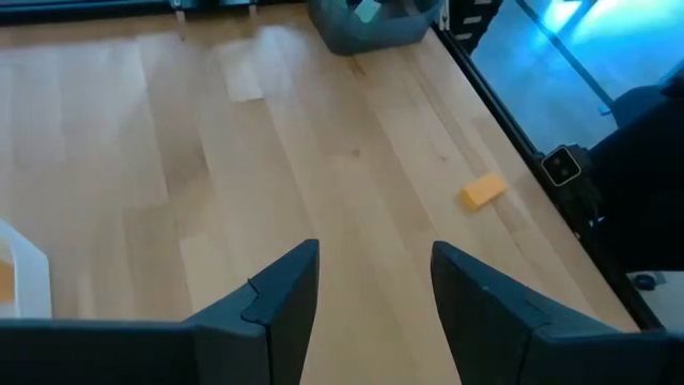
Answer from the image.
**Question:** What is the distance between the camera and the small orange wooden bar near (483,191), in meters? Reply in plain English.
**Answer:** The estimated depth of the small orange wooden bar near (483,191) from the camera is 0.450 m.

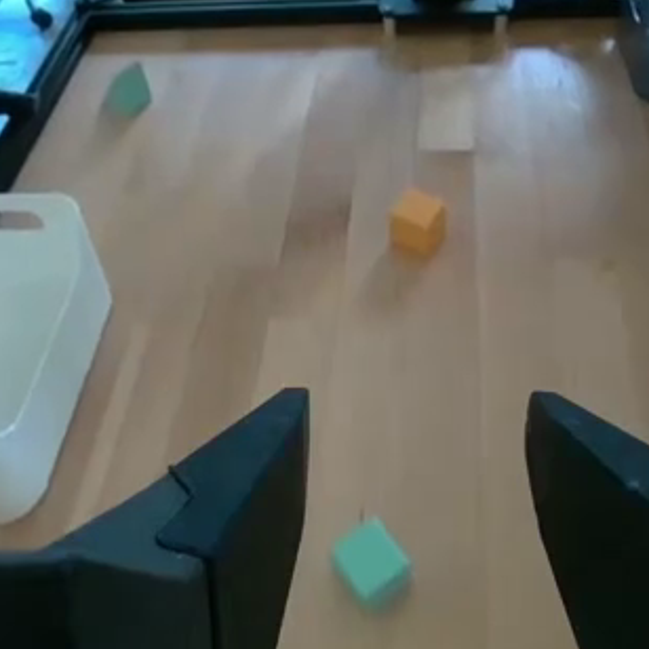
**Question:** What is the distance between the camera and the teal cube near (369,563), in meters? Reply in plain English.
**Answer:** The estimated depth of the teal cube near (369,563) from the camera is 0.341 m.

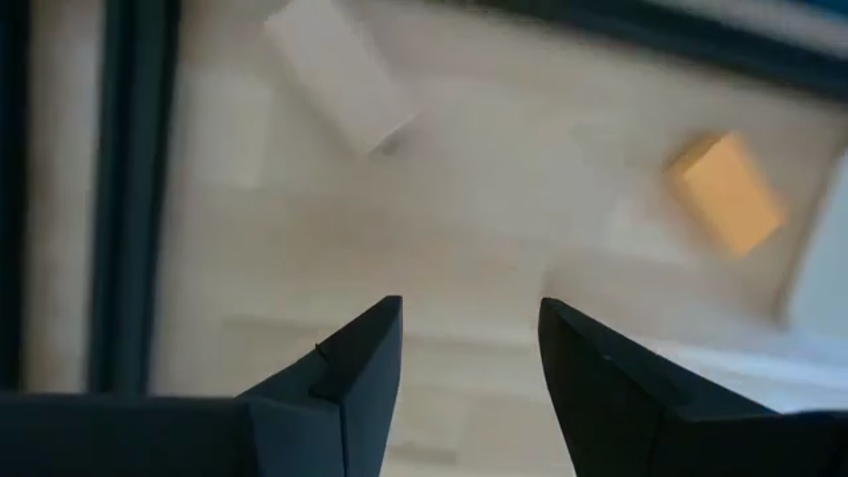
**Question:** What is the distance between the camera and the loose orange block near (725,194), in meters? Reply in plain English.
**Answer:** The estimated depth of the loose orange block near (725,194) from the camera is 0.230 m.

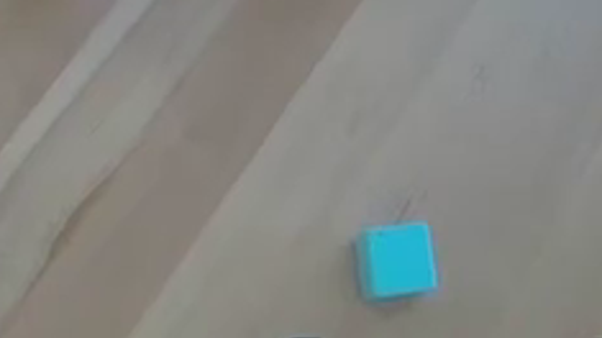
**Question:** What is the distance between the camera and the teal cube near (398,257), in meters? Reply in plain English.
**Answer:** The estimated depth of the teal cube near (398,257) from the camera is 0.376 m.

